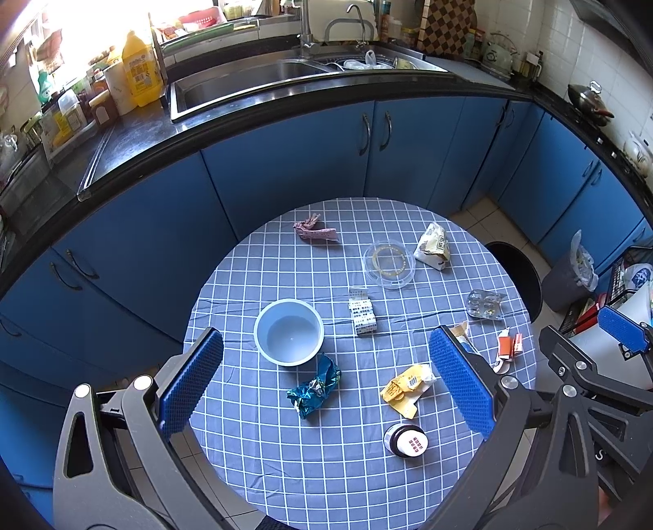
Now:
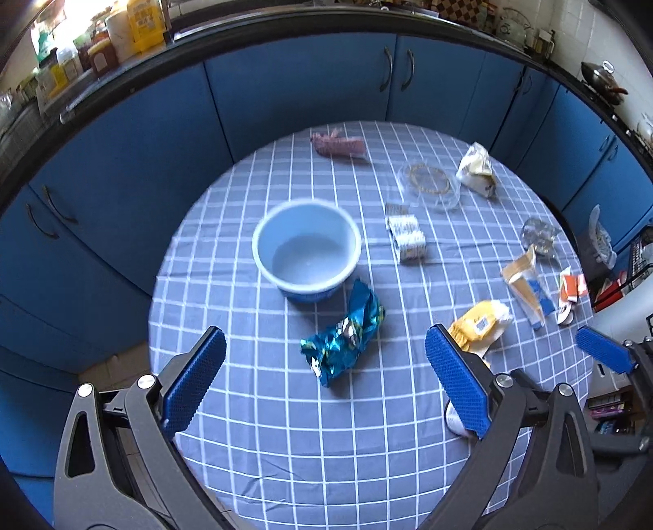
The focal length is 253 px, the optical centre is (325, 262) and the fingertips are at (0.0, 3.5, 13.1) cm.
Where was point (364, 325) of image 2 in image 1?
[326, 383]
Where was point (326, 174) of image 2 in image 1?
[306, 259]
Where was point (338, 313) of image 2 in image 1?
[312, 372]
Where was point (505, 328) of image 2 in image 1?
[430, 384]
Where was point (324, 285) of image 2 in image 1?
[300, 362]
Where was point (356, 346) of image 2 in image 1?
[322, 395]
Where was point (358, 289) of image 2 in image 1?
[324, 359]
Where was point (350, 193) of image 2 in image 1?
[324, 276]
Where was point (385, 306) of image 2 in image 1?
[342, 369]
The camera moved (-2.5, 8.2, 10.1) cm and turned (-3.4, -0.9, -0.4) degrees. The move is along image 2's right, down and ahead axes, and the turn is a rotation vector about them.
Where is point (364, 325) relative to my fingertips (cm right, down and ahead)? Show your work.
Match in image 1: (326, 383)
Lens distortion: too large to triangulate
Depth ≈ 19.2 cm
Right of the camera = (x - centre x) × depth / focal length = (364 - 325) × 19.2 / 253 = 3.0 cm
Down from the camera = (y - centre y) × depth / focal length = (325 - 262) × 19.2 / 253 = 4.8 cm
Offset = (right, down, depth) - fingertips = (3.0, 4.8, 19.2) - (0.0, 3.5, 13.1) = (3.0, 1.3, 6.1) cm
Would the fingertips close on that exact spot? no
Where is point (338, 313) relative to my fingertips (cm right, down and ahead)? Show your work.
Match in image 1: (312, 372)
Lens distortion: too large to triangulate
Depth ≈ 22.0 cm
Right of the camera = (x - centre x) × depth / focal length = (338 - 325) × 22.0 / 253 = 1.1 cm
Down from the camera = (y - centre y) × depth / focal length = (313 - 262) × 22.0 / 253 = 4.4 cm
Offset = (right, down, depth) - fingertips = (1.1, 4.4, 22.0) - (0.0, 3.5, 13.1) = (1.1, 0.9, 8.9) cm
Would the fingertips close on that exact spot? no
